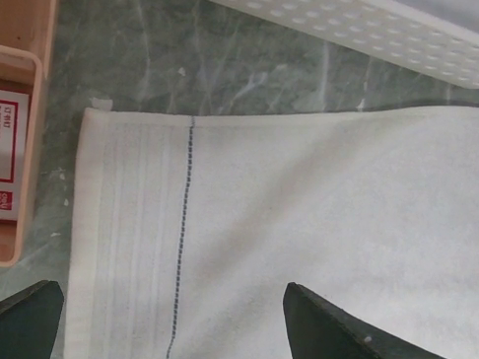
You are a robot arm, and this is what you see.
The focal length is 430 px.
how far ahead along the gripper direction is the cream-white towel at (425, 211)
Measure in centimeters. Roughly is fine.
15 centimeters
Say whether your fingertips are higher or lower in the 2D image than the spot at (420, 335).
Higher
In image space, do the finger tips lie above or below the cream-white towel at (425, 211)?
Below
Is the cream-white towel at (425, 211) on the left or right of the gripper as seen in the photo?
Right
